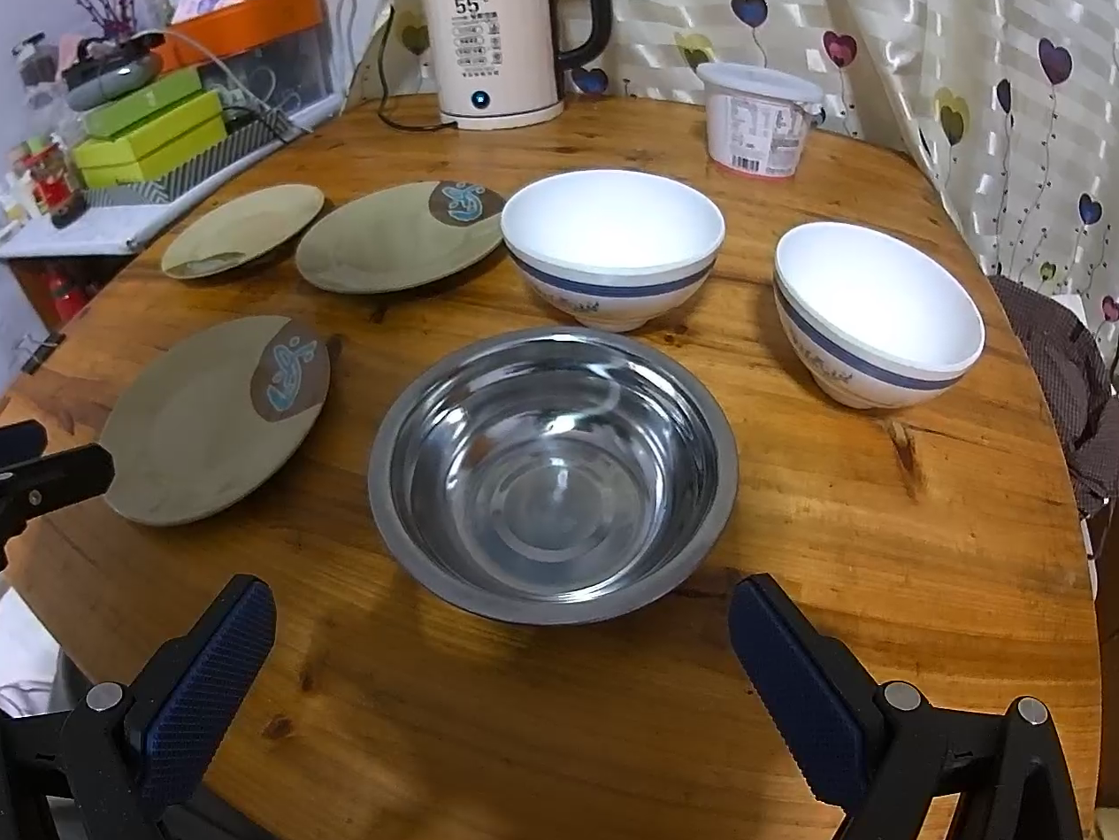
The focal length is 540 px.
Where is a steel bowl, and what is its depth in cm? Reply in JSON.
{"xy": [550, 477], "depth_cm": 21.9}
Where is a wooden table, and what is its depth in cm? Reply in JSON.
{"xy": [587, 748], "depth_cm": 15.1}
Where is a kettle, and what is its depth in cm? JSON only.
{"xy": [499, 23], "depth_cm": 44.3}
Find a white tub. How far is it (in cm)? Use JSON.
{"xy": [760, 117], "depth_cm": 36.1}
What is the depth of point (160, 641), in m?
0.188
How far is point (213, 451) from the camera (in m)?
0.254
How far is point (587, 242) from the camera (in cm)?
28.4
